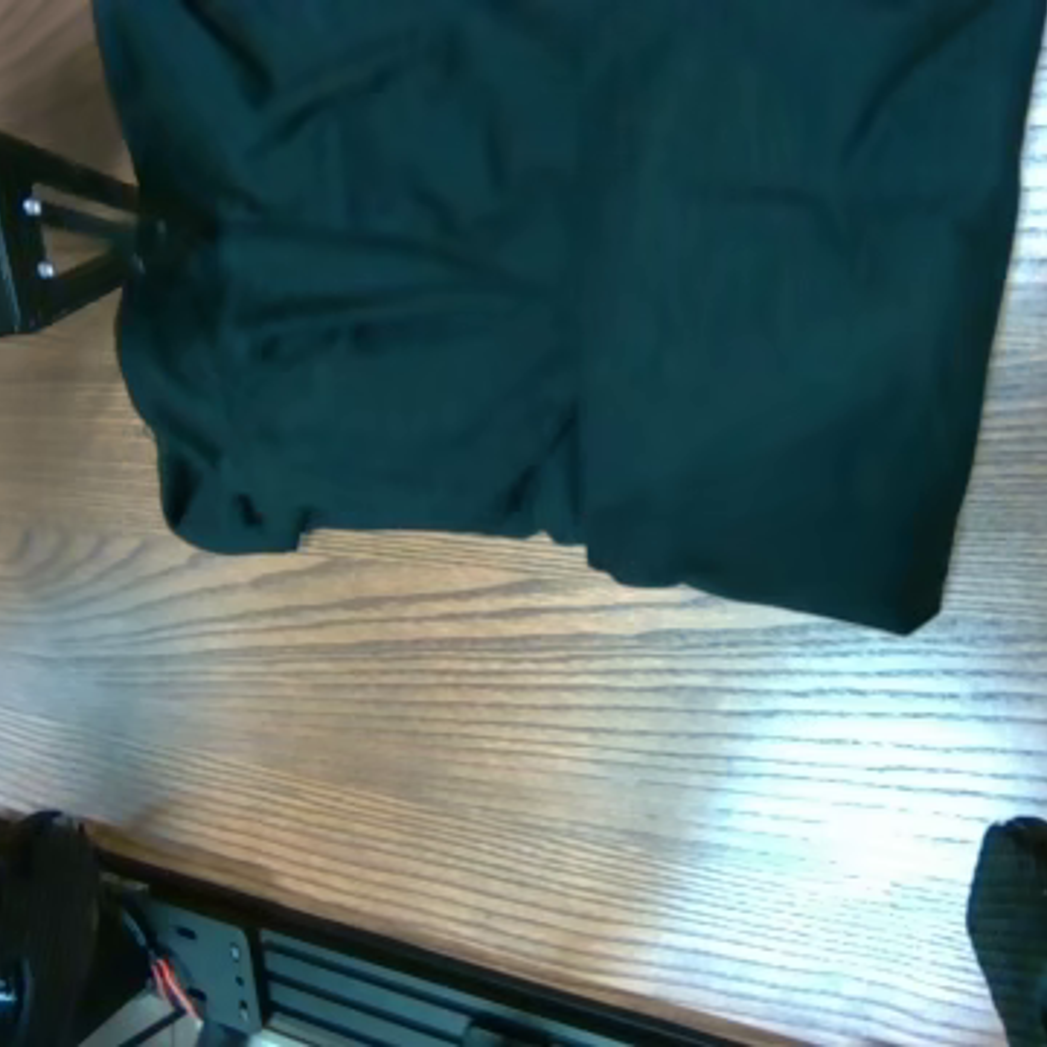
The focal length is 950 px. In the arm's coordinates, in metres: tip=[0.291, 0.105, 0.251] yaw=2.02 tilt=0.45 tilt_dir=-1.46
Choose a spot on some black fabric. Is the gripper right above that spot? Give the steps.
Black fabric: at (562, 292)
Spot straight below the gripper: (844, 443)
Gap right in the image ≈ -0.104 m
Gap up in the image ≈ 0.044 m
Image right, in the arm's axes = (cos(yaw), sin(yaw)) = (cos(2.02), sin(2.02)) = (-0.434, 0.901)
Image up, in the arm's axes = (-sin(yaw), cos(yaw)) = (-0.901, -0.434)
Move = gap right * image right + gap up * image up = -0.104 * (-0.434, 0.901) + 0.044 * (-0.901, -0.434) = (0.005, -0.113) m
New position = tip + move = (0.291, 0.105) + (0.005, -0.113) = (0.296, -0.008) m
Distance to move = sqrt(0.005^2 + (-0.113)^2) = 0.113 m
Lined up (within 0.02 m)? 0.113 >= 0.02, so no
